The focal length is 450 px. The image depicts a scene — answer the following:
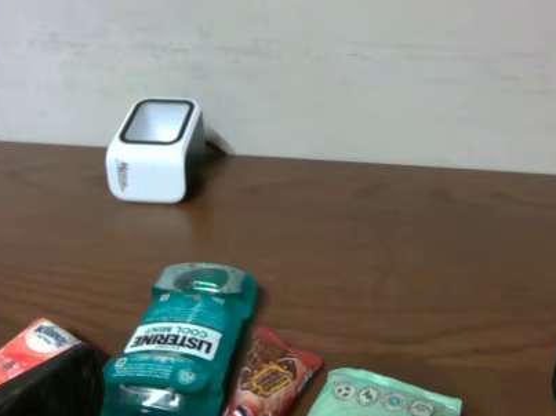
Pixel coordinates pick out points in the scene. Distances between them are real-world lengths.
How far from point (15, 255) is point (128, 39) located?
0.305 metres

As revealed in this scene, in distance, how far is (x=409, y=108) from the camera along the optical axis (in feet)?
1.829

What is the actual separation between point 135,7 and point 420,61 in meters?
0.351

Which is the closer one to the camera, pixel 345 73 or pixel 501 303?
pixel 501 303

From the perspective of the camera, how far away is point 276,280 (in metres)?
0.388

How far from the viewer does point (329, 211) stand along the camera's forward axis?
490 mm

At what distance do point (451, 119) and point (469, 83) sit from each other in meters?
0.048

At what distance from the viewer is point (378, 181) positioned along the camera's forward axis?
1.804ft

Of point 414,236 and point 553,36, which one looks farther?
point 553,36

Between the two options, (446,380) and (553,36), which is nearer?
(446,380)

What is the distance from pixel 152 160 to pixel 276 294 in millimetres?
214

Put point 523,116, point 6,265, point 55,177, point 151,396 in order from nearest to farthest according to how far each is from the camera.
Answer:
point 151,396, point 6,265, point 523,116, point 55,177

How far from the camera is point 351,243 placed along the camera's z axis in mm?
434

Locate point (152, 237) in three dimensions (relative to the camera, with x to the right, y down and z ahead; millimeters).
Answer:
(-122, 30, 454)

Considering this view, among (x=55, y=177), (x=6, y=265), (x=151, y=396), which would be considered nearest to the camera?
(x=151, y=396)

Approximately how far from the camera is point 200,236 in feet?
1.487

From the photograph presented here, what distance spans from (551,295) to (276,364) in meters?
0.245

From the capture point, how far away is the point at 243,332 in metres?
0.335

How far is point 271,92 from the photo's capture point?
58.4cm

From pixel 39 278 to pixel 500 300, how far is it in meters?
0.390

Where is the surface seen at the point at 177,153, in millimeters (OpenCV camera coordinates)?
(-105, -57, 488)

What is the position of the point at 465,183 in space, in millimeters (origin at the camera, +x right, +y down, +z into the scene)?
(235, -30, 541)

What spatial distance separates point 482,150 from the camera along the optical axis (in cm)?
56.3
